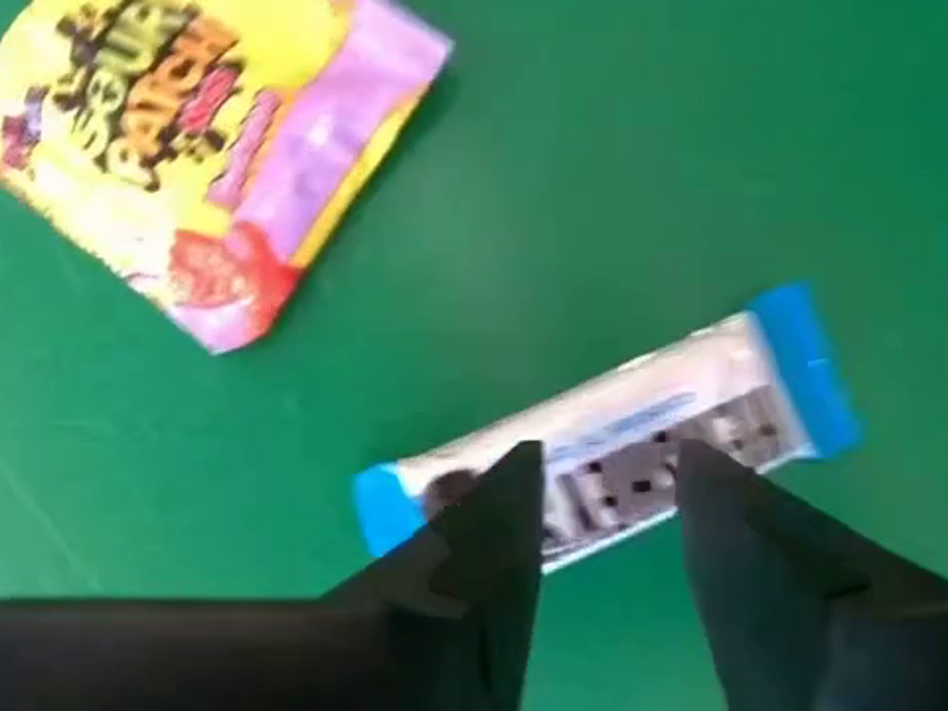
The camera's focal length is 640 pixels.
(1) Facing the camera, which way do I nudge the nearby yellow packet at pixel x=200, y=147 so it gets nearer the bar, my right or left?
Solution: left
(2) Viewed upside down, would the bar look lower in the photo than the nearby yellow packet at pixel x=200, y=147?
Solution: no
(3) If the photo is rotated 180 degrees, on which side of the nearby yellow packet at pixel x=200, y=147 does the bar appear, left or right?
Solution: left
